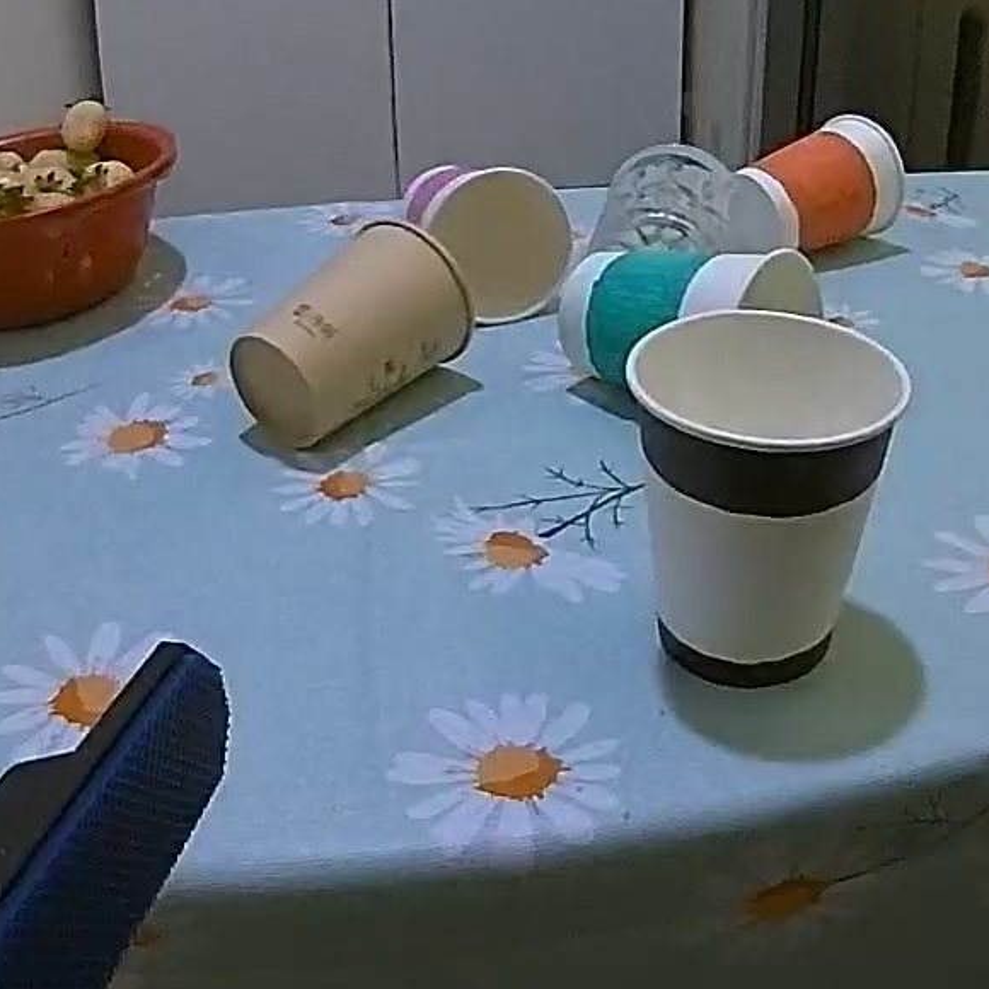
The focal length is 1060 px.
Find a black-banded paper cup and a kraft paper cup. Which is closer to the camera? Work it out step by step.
Black-banded paper cup: at (756, 570), depth ~ 27.0 cm
Kraft paper cup: at (377, 316), depth ~ 40.3 cm
Compare the depths: 27.0 < 40.3
Closer: black-banded paper cup
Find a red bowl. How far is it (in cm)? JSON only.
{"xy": [28, 270], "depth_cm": 45.8}
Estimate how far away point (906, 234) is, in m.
0.63
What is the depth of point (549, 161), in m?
1.80
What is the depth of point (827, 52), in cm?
138.4
